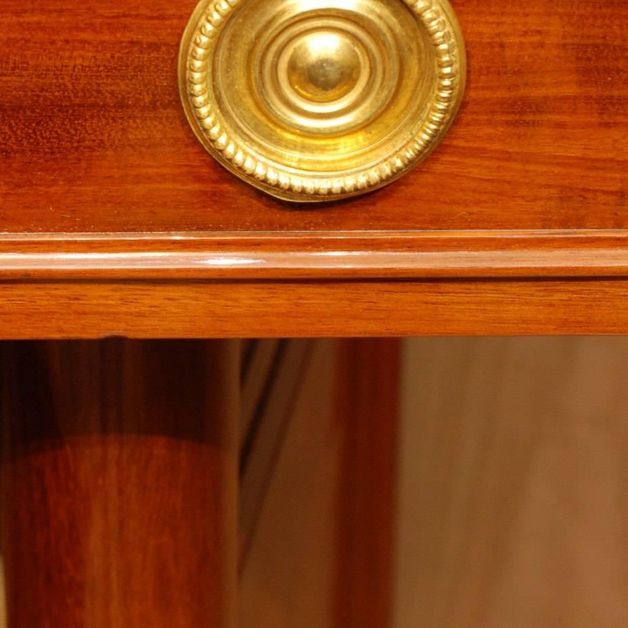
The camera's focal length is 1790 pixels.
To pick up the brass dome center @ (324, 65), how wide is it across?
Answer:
15 mm
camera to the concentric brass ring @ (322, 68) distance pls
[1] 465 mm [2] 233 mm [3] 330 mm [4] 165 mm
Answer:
3
